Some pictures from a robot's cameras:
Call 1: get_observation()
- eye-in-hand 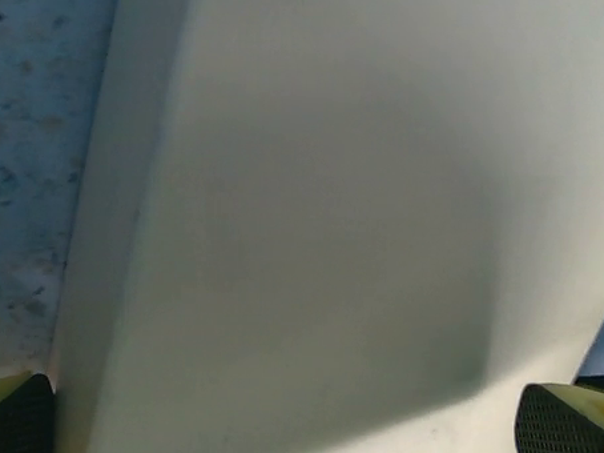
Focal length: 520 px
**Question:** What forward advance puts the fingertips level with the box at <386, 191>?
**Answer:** Estimated 0.6 cm.

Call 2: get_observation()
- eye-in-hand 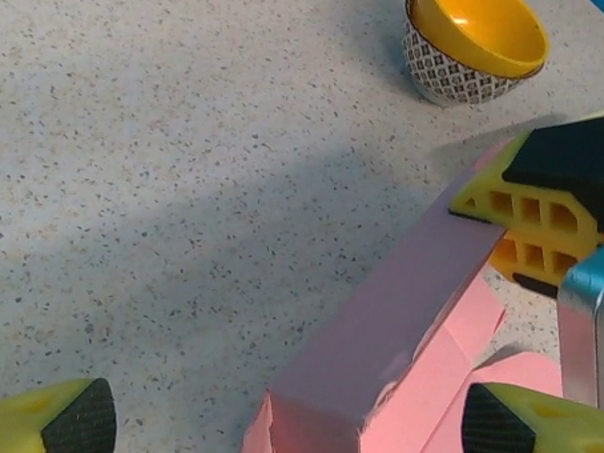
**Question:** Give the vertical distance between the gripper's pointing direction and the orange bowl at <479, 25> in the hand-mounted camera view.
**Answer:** 2.0 cm up.

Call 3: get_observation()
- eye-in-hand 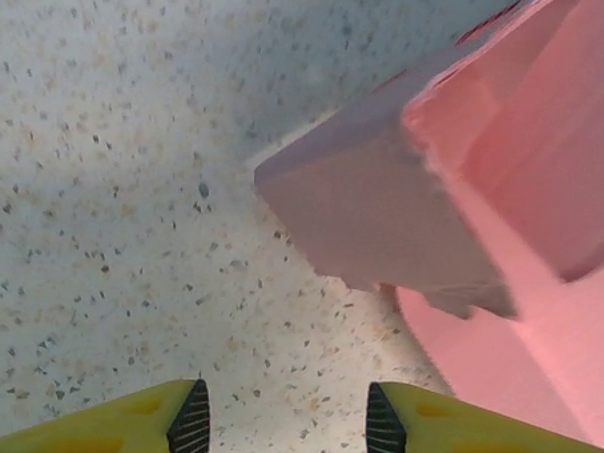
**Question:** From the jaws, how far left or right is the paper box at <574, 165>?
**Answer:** That's 5.5 cm to the right.

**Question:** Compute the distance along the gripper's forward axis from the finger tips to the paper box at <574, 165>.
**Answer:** 2.8 cm or so.

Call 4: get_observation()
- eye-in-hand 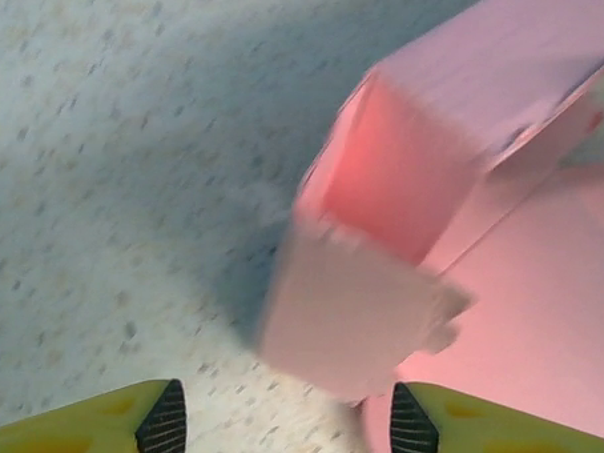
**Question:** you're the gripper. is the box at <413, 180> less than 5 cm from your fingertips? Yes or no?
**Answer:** No.

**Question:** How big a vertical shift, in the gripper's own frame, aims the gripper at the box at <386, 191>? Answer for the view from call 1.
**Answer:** Estimate: 4.0 cm up.

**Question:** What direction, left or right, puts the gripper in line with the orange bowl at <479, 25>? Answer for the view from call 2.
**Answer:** Right, no doubt.

